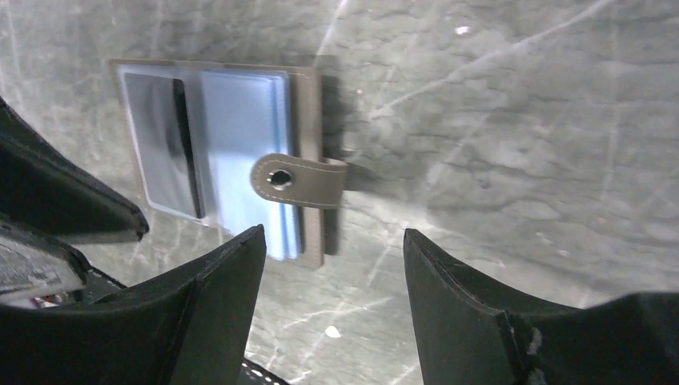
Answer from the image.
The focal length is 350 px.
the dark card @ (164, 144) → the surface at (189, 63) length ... 2.0 in
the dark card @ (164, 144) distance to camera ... 8.0 in
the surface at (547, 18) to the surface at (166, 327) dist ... 5.6 in
